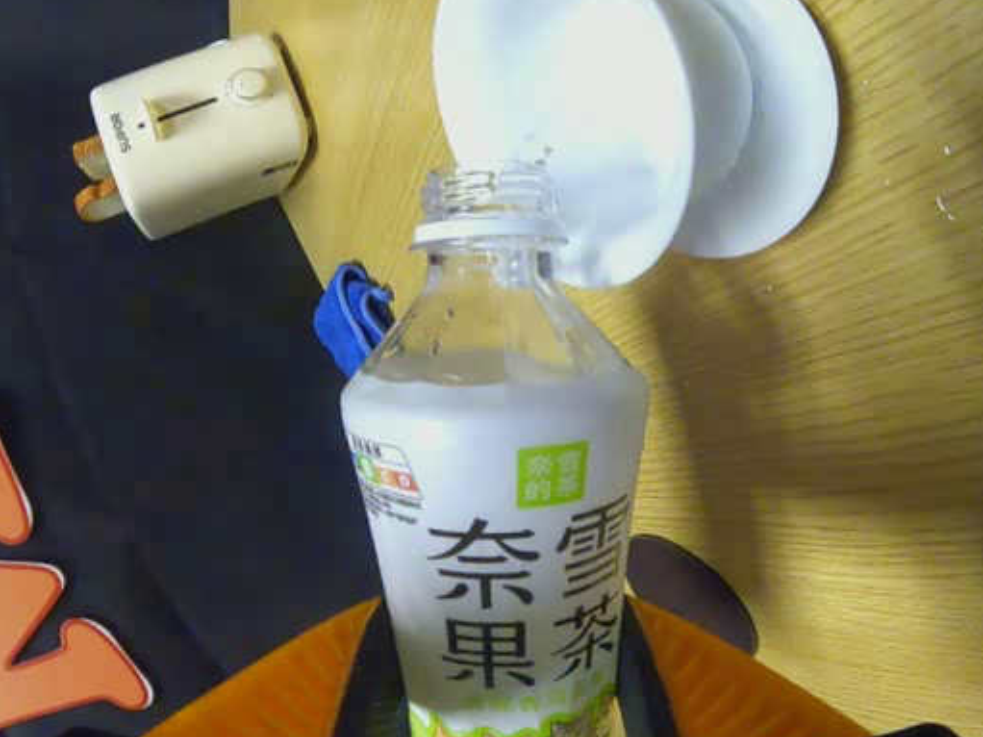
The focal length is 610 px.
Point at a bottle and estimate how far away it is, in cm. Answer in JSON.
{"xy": [499, 397], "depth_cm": 9.8}
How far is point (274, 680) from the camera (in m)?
0.099
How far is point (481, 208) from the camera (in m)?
0.112
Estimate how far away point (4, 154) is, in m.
0.444
